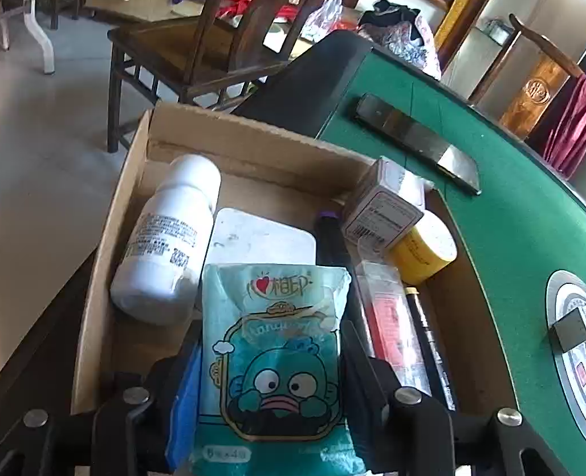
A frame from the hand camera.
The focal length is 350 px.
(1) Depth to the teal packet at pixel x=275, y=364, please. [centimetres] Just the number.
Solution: 10.0
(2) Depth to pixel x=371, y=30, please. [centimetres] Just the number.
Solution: 159.5
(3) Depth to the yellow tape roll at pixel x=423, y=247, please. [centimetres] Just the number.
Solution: 19.9
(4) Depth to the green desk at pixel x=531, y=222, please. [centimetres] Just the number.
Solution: 37.7
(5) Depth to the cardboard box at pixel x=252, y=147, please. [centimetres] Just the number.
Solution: 19.5
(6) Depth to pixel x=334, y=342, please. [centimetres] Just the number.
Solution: 10.5
